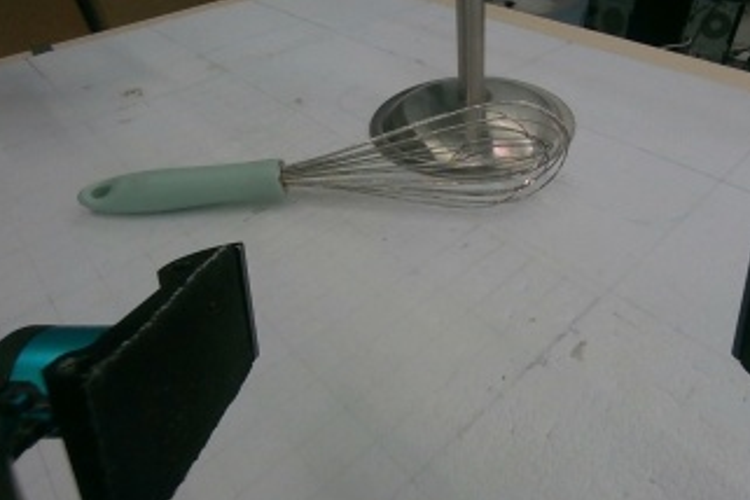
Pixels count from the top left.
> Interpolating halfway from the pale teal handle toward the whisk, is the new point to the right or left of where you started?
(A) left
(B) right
B
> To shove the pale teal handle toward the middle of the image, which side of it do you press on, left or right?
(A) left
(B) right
A
